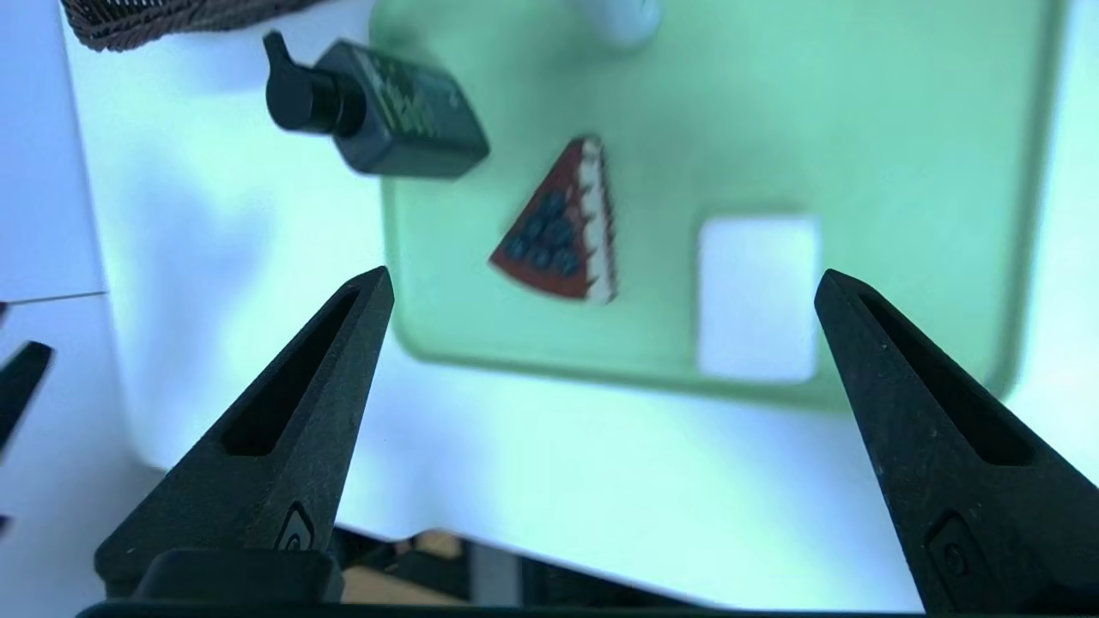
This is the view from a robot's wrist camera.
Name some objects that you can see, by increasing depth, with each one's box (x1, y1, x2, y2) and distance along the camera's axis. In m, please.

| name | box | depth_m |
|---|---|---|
| green tray | [371, 0, 1063, 408] | 0.266 |
| dark pump bottle | [264, 31, 489, 179] | 0.283 |
| white rectangular box | [696, 216, 821, 383] | 0.283 |
| cake slice | [489, 136, 616, 304] | 0.311 |

